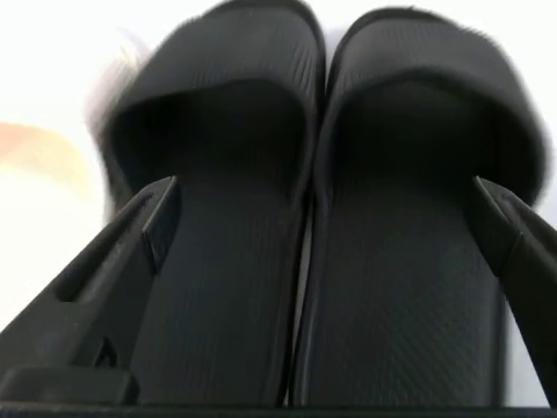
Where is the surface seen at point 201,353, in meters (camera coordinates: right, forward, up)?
(-0.041, 0.204, -0.077)

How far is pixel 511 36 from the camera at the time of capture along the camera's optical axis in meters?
0.29

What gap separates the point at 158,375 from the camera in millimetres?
202

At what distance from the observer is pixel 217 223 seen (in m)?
0.24

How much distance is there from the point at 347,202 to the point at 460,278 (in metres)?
0.08

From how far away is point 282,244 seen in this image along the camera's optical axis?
0.23 meters

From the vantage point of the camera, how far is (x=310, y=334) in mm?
208

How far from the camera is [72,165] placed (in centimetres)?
29.0

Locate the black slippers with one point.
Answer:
(221, 232)

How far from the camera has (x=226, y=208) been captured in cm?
24.5

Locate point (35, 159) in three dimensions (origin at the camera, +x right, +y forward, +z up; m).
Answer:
(-0.182, 0.294, 0.037)

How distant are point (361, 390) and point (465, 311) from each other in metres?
0.07

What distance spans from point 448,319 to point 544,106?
186 mm

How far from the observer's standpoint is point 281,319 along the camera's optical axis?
0.21 m

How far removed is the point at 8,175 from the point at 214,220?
0.557ft
